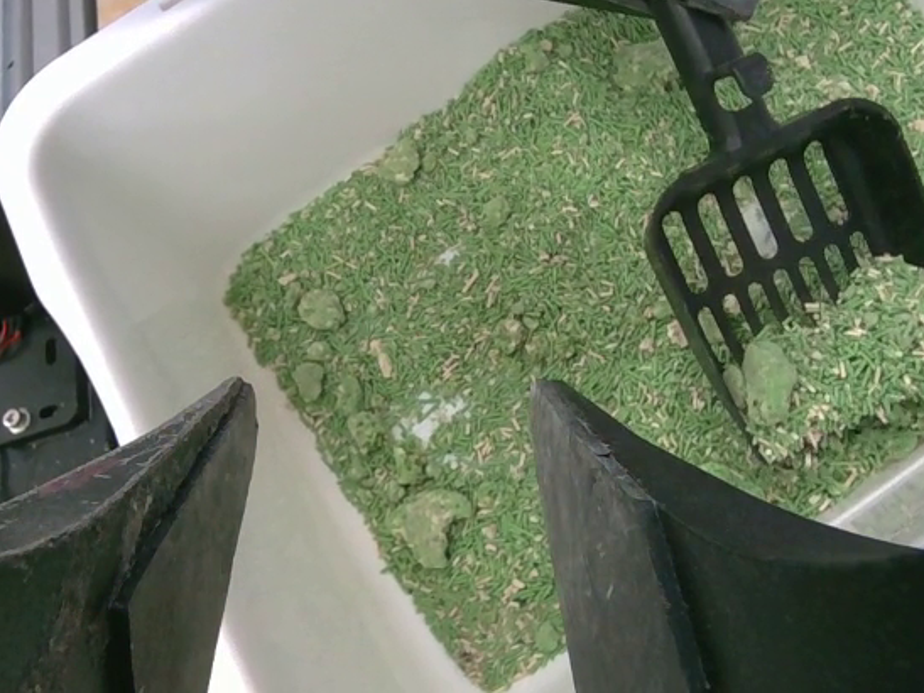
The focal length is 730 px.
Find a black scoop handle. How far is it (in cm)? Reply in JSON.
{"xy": [701, 41], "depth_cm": 26.2}
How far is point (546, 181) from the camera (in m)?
0.38
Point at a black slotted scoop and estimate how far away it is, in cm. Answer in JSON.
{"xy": [781, 257], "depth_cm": 28.6}
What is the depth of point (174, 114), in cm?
30.5
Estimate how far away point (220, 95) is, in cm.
31.1
